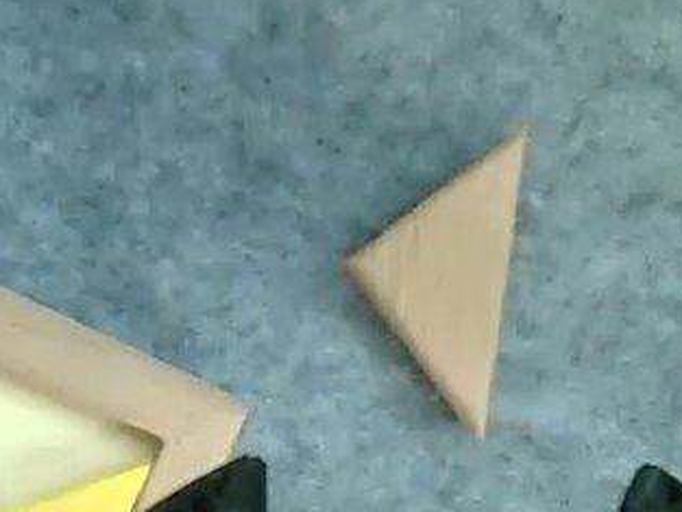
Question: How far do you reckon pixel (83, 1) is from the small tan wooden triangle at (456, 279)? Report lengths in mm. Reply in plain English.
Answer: Between pixel (83, 1) and the small tan wooden triangle at (456, 279), the distance is 72 millimetres.

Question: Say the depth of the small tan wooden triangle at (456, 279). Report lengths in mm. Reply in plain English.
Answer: From where the picture was taken, the small tan wooden triangle at (456, 279) is about 151 millimetres away.

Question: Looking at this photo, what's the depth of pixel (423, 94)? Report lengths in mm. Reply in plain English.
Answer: The camera is separated from pixel (423, 94) by 160 millimetres.

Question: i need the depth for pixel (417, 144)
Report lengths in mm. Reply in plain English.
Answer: Measured from the camera, pixel (417, 144) is 159 millimetres away.

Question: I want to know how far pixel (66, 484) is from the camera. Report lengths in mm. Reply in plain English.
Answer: Pixel (66, 484) appears at a camera distance of 148 millimetres.

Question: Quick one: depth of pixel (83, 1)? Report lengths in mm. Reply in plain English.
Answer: Along the camera's viewing axis, pixel (83, 1) is 156 millimetres out.

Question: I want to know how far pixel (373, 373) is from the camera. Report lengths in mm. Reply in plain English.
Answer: From the viewpoint of this photo, pixel (373, 373) is 158 millimetres away.

